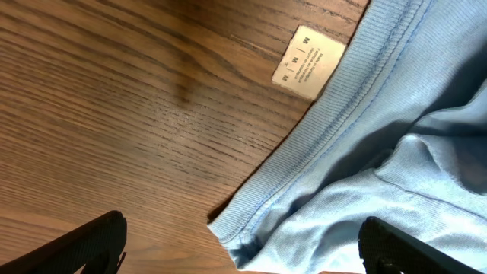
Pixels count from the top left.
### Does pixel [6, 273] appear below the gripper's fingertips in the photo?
yes

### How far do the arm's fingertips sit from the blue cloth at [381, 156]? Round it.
3 inches

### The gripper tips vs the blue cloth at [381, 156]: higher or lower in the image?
lower

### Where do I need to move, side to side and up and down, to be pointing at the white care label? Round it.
right: 1 inch; up: 2 inches

